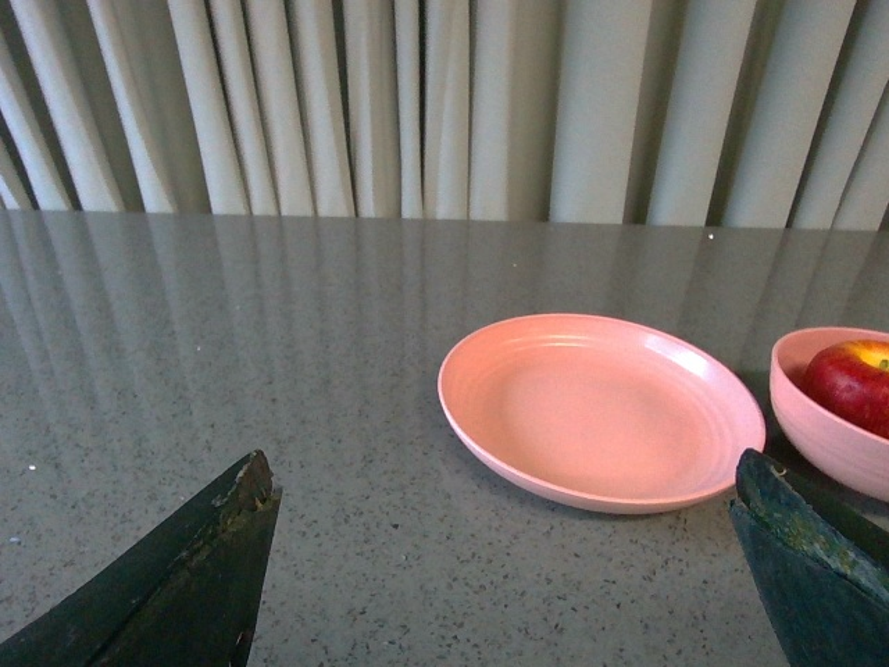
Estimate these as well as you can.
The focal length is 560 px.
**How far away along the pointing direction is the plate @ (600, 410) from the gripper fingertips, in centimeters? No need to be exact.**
22 cm

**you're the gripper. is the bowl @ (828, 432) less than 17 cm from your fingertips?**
No

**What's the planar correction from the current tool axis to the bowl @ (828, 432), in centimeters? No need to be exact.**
19 cm to the right, then 11 cm down

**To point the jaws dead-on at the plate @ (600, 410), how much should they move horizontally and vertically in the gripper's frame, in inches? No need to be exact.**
4 in to the right, then 6 in down

